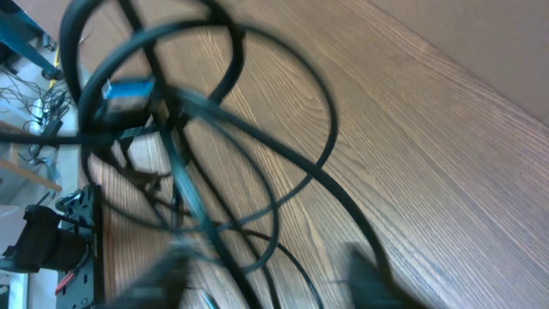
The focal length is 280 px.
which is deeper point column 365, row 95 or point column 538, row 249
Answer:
point column 365, row 95
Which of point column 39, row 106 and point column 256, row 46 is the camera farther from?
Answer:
point column 39, row 106
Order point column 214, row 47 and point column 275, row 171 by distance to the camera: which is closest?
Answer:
point column 275, row 171
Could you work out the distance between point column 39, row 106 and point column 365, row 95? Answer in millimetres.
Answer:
3017 mm
